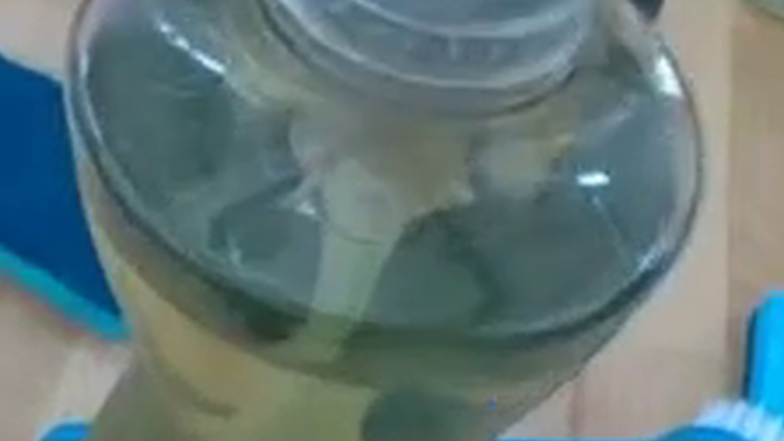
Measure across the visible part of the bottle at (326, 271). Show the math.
Real size: about 5.2 cm
Opposite edges: (103, 258), (652, 291)
Size in the image = sqrt((652 - 103)^2 + (291 - 258)^2) = 550 px
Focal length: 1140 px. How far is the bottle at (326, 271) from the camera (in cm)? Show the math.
Distance = focal length * real size / size in the image = 1140 * 5.2 / 550 = 10.8 cm
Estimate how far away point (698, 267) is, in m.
0.374
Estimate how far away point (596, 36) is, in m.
0.104
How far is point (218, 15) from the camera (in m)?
0.100
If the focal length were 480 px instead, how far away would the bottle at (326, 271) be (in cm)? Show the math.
Distance = focal length * real size / size in the image = 480 * 5.2 / 550 = 4.5 cm
